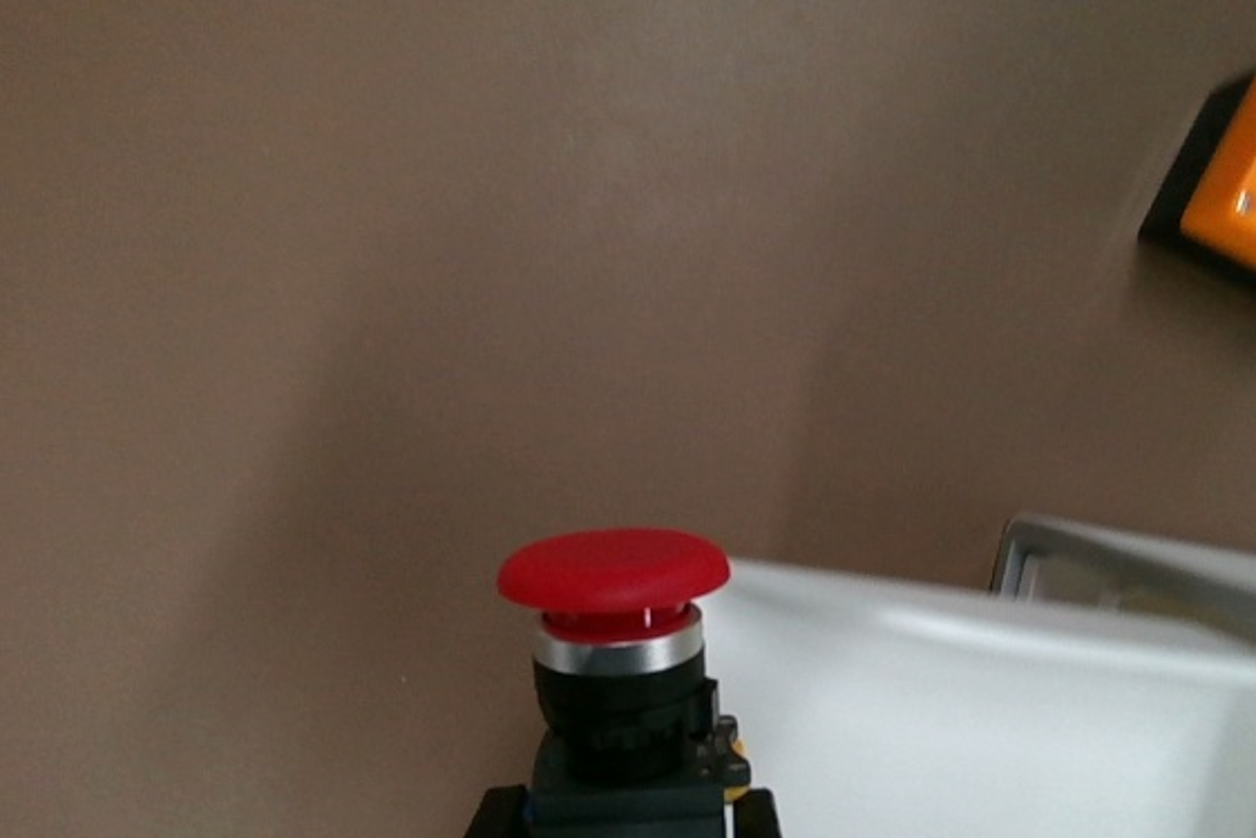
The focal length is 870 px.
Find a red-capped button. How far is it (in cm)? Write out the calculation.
Pixel: (602, 582)
Endpoints: (499, 583), (725, 583)
Apparent span = 725 - 499 = 226 px
Physical span ≈ 3.8 cm
Distance from the camera = focal length * physical span / apparent span = 870 * 3.8 / 226 = 14.6 cm
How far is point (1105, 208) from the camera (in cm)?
38.7
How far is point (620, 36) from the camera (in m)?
0.365
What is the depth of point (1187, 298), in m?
0.395
